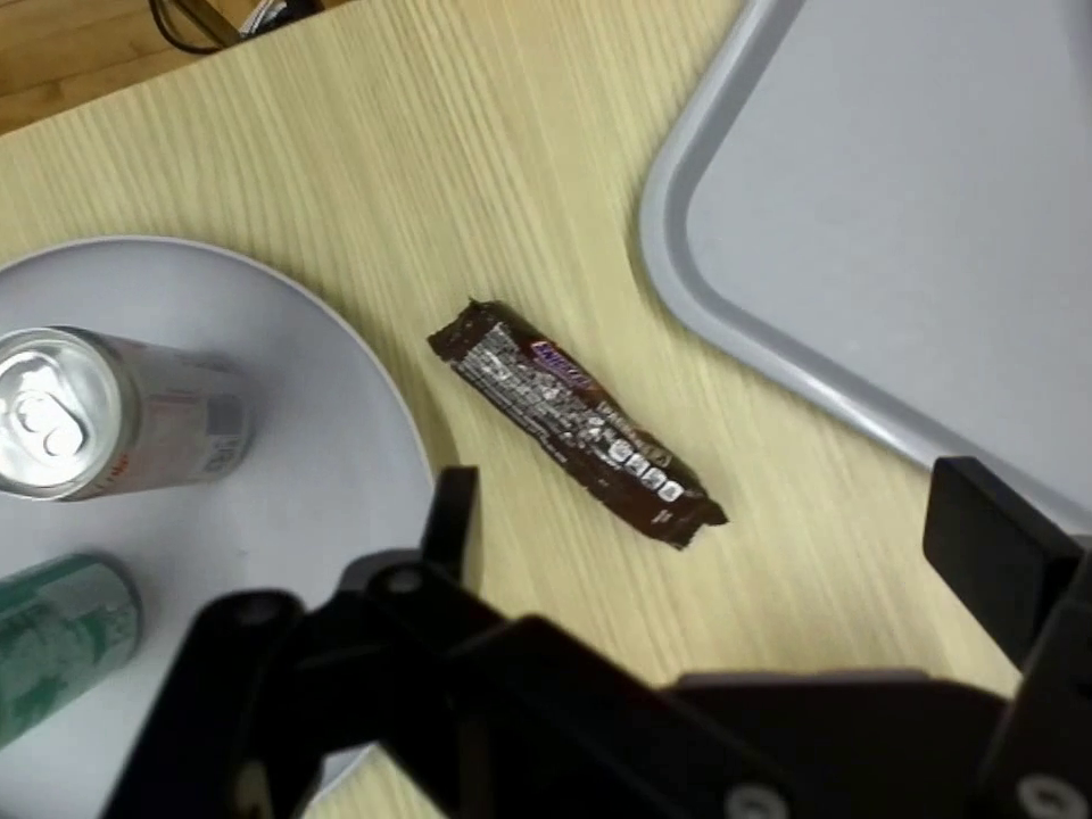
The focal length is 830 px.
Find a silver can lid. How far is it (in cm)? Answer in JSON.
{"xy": [38, 402], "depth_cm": 25.5}
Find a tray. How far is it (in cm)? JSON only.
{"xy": [953, 212], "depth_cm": 35.1}
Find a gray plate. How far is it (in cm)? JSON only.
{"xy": [321, 502], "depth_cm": 35.9}
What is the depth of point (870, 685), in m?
0.098
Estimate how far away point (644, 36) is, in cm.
35.4
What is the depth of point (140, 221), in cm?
36.3
